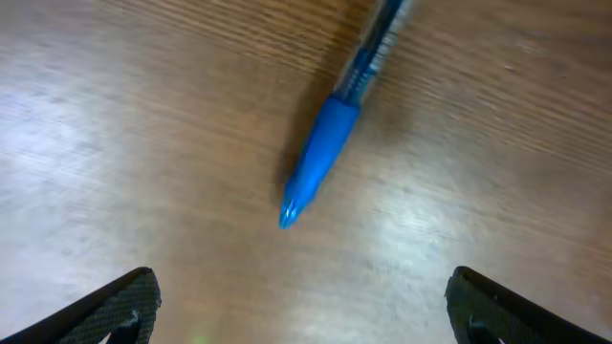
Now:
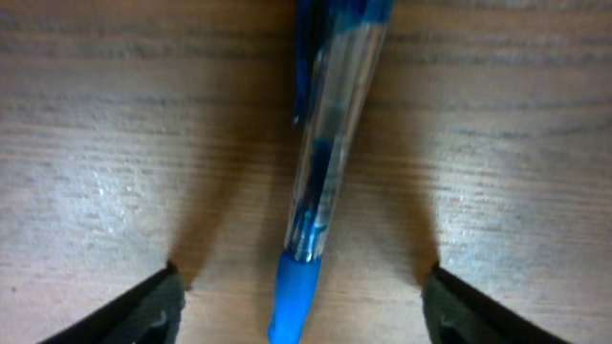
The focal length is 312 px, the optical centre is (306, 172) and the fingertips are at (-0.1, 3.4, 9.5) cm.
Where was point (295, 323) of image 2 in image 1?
[317, 173]
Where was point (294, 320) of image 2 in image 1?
[317, 169]
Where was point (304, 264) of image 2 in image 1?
[348, 105]
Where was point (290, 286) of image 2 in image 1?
[327, 128]
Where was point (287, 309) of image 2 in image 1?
[316, 154]
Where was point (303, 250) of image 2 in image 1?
[353, 88]
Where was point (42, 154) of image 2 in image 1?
out of view
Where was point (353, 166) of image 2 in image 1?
[405, 32]
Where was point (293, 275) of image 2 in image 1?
[334, 116]
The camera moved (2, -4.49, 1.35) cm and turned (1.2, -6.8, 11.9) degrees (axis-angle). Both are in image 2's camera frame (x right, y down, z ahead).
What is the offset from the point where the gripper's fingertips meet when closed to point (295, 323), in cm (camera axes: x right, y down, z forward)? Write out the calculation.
Same point in image 1: (317, 173)
Lens distortion: small
Corrected for the turn = (317, 173) rotated by (-1.2, 6.8, -11.9) degrees = (355, 173)
Shift in y = 173 - 323 = -150 px
Pixels from centre = 173 - 172 = 1 px
Depth = (focal length * move down - pixels from centre * move ahead) / shift = (312 * (-4.49) - 1 * 1.35) / (-150) = (-1400.88 - 1.35) / (-150) = -1402.23 / (-150) = 9.3 cm
Right of the camera = (x - centre x) * depth / focal length = (295 - 306) * 9.3 / 312 = -0.3 cm
Down from the camera = (y - centre y) * depth / focal length = (323 - 172) * 9.3 / 312 = 4.5 cm
From the fingertips = (right, down, depth) - fingertips = (-0.3, 4.5, 9.3) - (-0.1, 3.4, 9.5) = (-0.2, 1.1, -0.2) cm
Between the fingers? yes
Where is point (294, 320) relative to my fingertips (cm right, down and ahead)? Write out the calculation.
Same point in image 1: (317, 169)
Lens distortion: small
Corrected for the turn = (317, 169) rotated by (-1.2, 6.8, -11.9) degrees = (354, 169)
Shift in y = 169 - 320 = -151 px
Pixels from centre = 169 - 172 = -3 px
Depth = (focal length * move down - pixels from centre * move ahead) / shift = (312 * (-4.49) - (-3) * 1.35) / (-151) = (-1400.88 - (-4.05)) / (-151) = -1396.83 / (-151) = 9.3 cm
Right of the camera = (x - centre x) * depth / focal length = (294 - 306) * 9.3 / 312 = -0.4 cm
Down from the camera = (y - centre y) * depth / focal length = (320 - 172) * 9.3 / 312 = 4.4 cm
From the fingertips = (right, down, depth) - fingertips = (-0.4, 4.4, 9.3) - (-0.1, 3.4, 9.5) = (-0.3, 1.0, -0.2) cm
Between the fingers? yes
